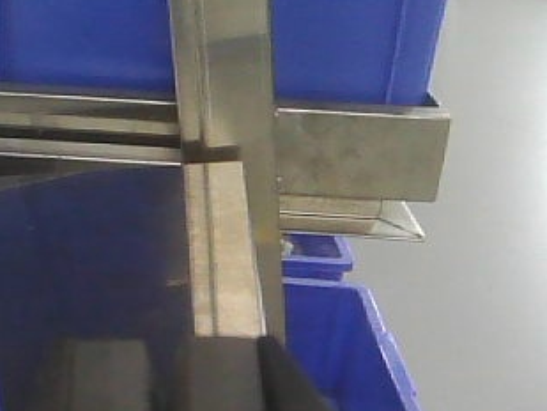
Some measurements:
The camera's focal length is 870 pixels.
**Question:** Check which of the point at x=229, y=54 and the blue bin @ x=353, y=369 is farther from the camera.
**Answer:** The blue bin @ x=353, y=369

**Question:** What's the distance to the point at x=252, y=15 from the camera position?
**Answer:** 0.569 meters

**Question:** Not the pixel distance, the real one: how far is the blue bin @ x=353, y=369 from the point at x=229, y=54?
**Answer:** 0.782 meters

**Question:** Estimate, in the real 3D scene, the distance from the point at x=471, y=259 to the point at x=222, y=9.
**Answer:** 1.617 meters

**Question:** what is distance between the point at x=69, y=78 and the point at x=523, y=255
**Answer:** 1.651 meters

**Question:** Estimate depth: the point at x=471, y=259.
**Answer:** 2.089 meters

